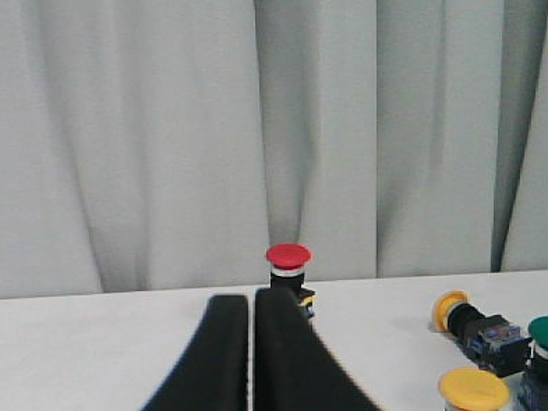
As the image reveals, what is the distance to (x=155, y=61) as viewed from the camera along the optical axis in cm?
59.8

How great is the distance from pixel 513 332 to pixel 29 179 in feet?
1.420

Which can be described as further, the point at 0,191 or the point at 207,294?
the point at 207,294

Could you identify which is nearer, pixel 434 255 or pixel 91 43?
pixel 91 43

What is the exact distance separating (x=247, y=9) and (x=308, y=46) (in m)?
0.063

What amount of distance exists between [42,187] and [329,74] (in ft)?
0.926

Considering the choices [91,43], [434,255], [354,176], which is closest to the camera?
[91,43]

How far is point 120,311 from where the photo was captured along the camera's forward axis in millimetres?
637

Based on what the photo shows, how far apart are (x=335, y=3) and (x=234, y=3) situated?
0.282 ft

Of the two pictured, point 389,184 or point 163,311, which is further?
point 389,184

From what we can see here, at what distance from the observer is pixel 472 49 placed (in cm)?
60.7

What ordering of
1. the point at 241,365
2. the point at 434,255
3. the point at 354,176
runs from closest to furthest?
the point at 241,365, the point at 354,176, the point at 434,255

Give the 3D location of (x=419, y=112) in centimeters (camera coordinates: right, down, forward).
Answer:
(13.6, -8.8, 64.1)

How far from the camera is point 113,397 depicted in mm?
512

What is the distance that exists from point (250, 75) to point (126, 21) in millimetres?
120

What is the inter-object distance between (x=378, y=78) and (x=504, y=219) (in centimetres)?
19.6

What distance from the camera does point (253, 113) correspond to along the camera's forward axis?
624mm

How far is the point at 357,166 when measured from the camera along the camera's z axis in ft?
2.123

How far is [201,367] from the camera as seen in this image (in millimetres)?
92

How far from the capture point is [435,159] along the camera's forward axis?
649 millimetres

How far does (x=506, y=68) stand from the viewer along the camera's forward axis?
64.6 cm

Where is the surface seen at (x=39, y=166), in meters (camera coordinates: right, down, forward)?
(-0.213, -0.036, 0.619)

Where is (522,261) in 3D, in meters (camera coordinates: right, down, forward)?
(0.253, 0.056, 0.709)
